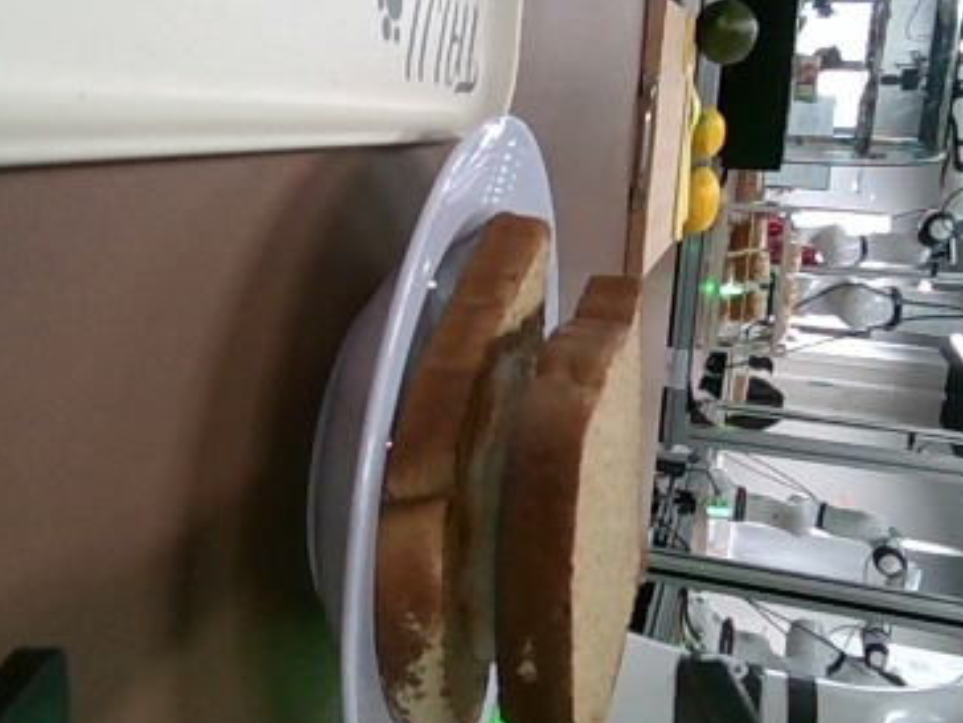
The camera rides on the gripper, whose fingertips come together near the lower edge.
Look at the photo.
Say whether the plate at 474,186 is left of the gripper.
a: No b: Yes
a

Is the gripper going to be short of the plate at 474,186 even after moving 7 cm in the direction it points?
a: No b: Yes
b

Am I supposed to move up or down in my camera frame to point at the plate at 474,186?
a: down b: up
b

